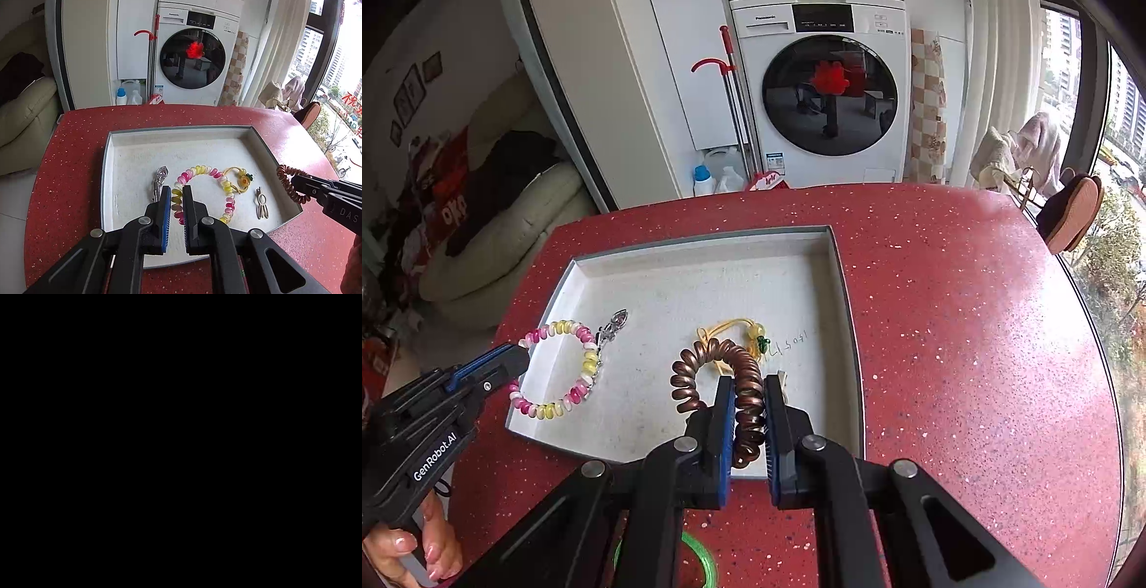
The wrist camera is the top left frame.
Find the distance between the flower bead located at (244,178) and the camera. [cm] 24.7 centimetres.
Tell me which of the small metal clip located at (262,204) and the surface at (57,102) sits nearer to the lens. That's the small metal clip located at (262,204).
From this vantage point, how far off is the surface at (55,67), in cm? 59.6 centimetres.
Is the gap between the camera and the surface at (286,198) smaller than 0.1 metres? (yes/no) No
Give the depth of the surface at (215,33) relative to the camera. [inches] I'd estimate 34.9 inches.
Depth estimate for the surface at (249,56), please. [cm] Estimated at 119.3 centimetres.
